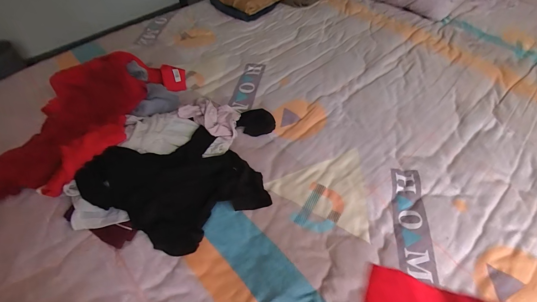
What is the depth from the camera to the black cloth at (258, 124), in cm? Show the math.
Edge pixels: (236, 122), (275, 122)
Actual size parallel to the image plane ≈ 10.8 cm
Apparent size = 275 - 236 = 39 px
Focal length ≈ 270 px
Depth = focal length × actual size / apparent size = 270 × 10.8 / 39 = 74.8 cm
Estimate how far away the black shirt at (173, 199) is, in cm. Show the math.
Edge pixels: (75, 176), (270, 204)
Actual size parallel to the image plane ≈ 45.2 cm
Apparent size = √((270 - 75)² + (204 - 176)²) = 197 px
Depth = focal length × actual size / apparent size = 270 × 45.2 / 197 = 61.9 cm
